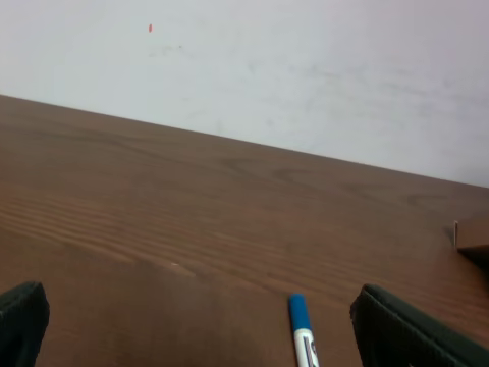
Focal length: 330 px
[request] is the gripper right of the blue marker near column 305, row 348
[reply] no
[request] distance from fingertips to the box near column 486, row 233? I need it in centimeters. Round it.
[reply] 43
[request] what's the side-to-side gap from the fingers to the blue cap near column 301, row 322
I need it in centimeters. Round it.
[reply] right 9
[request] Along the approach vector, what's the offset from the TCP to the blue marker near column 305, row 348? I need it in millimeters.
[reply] 103
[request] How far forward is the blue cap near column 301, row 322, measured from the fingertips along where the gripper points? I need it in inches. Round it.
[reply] 5
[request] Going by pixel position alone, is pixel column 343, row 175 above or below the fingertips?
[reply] above
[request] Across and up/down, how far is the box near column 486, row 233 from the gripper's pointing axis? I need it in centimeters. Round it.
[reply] right 33, down 14
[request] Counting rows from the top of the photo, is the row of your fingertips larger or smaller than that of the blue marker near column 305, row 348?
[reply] smaller
